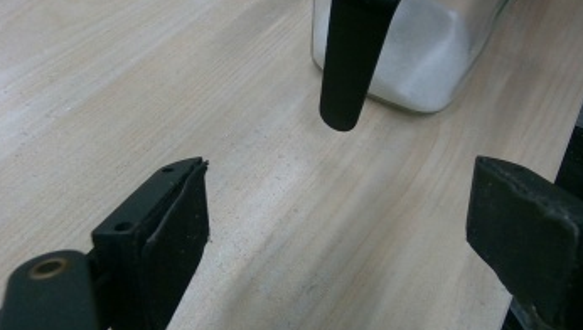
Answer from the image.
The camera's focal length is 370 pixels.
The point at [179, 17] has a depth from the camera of 20.2 cm.
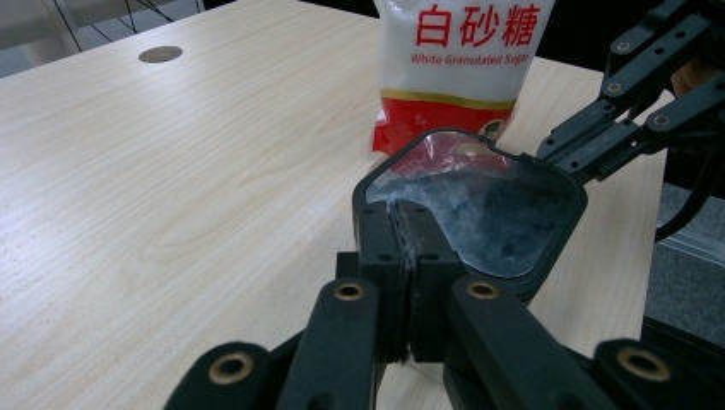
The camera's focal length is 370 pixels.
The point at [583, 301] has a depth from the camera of 20.7 cm.
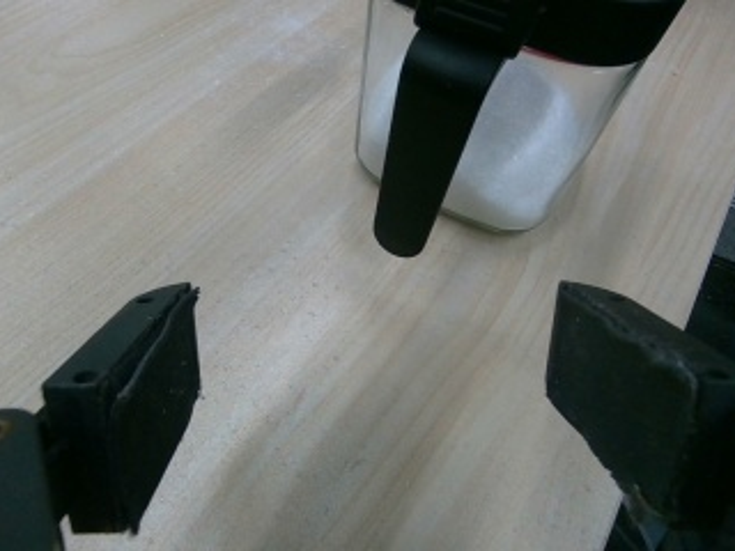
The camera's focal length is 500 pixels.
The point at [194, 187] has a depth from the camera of 17.4 cm.
